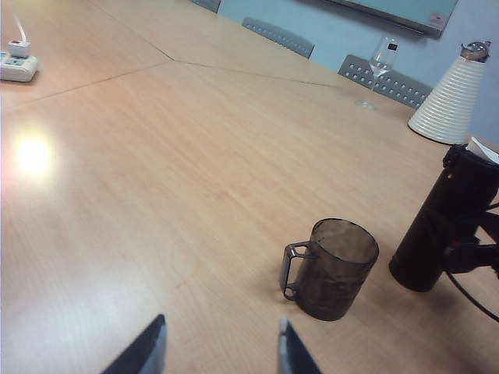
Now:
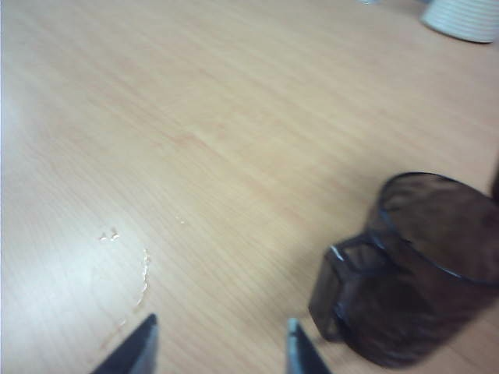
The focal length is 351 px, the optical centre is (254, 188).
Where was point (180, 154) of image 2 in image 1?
[219, 203]
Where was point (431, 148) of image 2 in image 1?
[381, 215]
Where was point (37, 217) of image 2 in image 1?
[143, 227]
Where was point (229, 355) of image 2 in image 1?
[237, 301]
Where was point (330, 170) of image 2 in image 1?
[309, 221]
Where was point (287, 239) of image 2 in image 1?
[275, 255]
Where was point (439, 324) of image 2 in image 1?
[335, 286]
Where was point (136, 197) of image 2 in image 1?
[193, 223]
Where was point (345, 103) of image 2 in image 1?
[328, 181]
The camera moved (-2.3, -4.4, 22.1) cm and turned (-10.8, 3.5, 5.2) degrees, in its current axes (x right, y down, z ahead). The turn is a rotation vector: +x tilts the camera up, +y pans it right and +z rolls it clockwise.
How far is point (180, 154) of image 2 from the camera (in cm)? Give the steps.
Match in image 1: (219, 203)
Lens distortion: small
Without the rotation = (219, 203) rotated by (10.8, -3.5, -5.2) degrees = (195, 141)
Parallax in x = 195 - 180 = 15 px
Pixels from centre = 195 - 254 = -59 px
Depth = (focal length · move right - pixels from centre · move ahead) / parallax = (351 · (-2.3) - (-59) · 22.1) / 15 = (-807.3 - (-1303.9)) / 15 = 496.6 / 15 = 33.1 cm
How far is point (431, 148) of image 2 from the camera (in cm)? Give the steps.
Match in image 1: (381, 215)
Lens distortion: small
Without the rotation = (381, 215) rotated by (10.8, -3.5, -5.2) degrees = (357, 138)
Parallax in x = 357 - 431 = -74 px
Pixels from centre = 357 - 254 = 103 px
Depth = (focal length · move right - pixels from centre · move ahead) / parallax = (351 · (-2.3) - 103 · 22.1) / (-74) = (-807.3 - 2276.3) / (-74) = -3083.6 / (-74) = 41.7 cm
